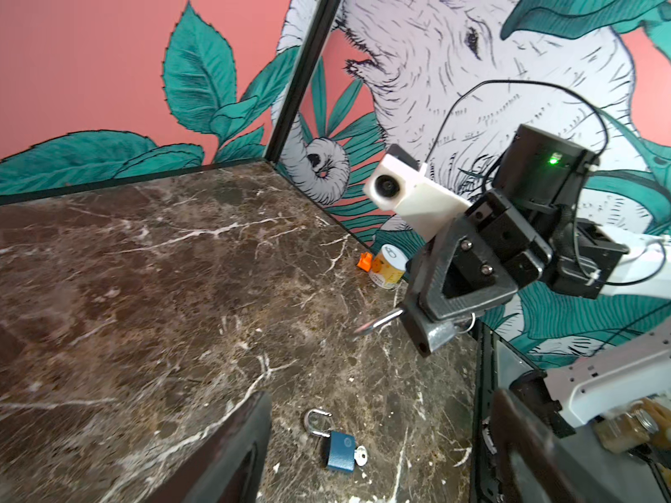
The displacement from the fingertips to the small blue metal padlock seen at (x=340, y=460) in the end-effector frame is 4.3 cm left, 28.5 cm down and 13.4 cm forward.
